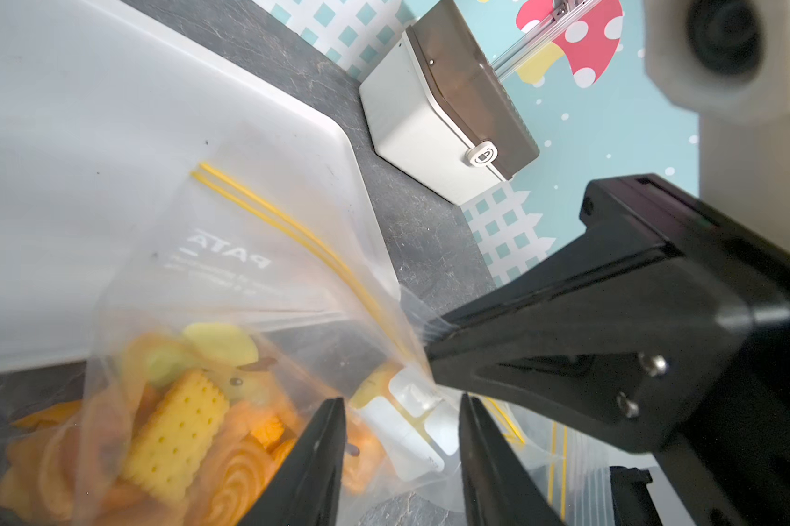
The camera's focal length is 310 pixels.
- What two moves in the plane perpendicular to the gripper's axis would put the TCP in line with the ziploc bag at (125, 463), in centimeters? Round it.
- Left 11 cm, then down 4 cm.
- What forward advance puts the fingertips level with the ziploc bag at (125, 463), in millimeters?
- Around 11 mm.
